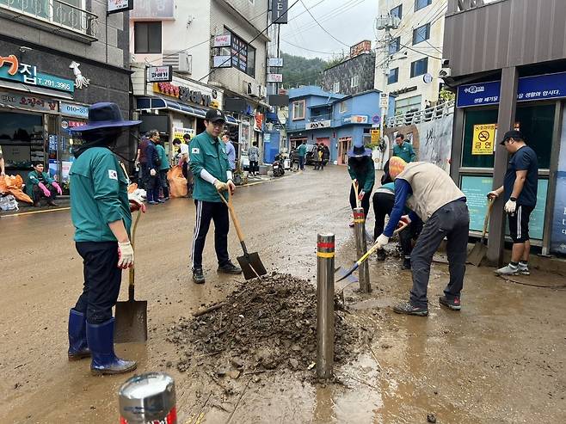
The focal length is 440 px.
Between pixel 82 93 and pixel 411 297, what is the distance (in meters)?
12.4

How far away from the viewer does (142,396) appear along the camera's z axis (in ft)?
4.39

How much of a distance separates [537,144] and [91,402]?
235 inches

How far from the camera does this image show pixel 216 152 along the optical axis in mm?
5117

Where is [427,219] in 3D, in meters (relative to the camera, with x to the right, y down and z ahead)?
(1.37, 0.07, 4.21)

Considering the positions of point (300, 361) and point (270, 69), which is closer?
point (300, 361)

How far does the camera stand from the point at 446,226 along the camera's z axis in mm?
4090

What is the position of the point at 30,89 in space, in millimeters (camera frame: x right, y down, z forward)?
(-6543, -3188, 11516)

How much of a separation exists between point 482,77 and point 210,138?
3845 millimetres

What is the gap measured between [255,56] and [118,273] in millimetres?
25328

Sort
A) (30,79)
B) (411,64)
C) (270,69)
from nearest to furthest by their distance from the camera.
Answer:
(30,79), (270,69), (411,64)

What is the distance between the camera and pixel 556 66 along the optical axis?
5512 millimetres

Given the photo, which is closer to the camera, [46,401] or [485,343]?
[46,401]

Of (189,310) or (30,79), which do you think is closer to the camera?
(189,310)

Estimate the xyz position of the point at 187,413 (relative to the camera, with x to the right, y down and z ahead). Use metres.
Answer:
(-0.56, 1.17, 2.57)

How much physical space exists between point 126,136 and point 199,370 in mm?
2193

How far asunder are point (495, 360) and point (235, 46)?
22498 millimetres

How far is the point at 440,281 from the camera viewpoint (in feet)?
17.6

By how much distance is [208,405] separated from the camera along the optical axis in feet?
8.69

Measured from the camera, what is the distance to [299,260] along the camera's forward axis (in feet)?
19.9

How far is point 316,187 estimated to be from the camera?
16719mm

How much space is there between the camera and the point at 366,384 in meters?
2.92

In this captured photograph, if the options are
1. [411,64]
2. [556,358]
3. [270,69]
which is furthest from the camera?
[411,64]
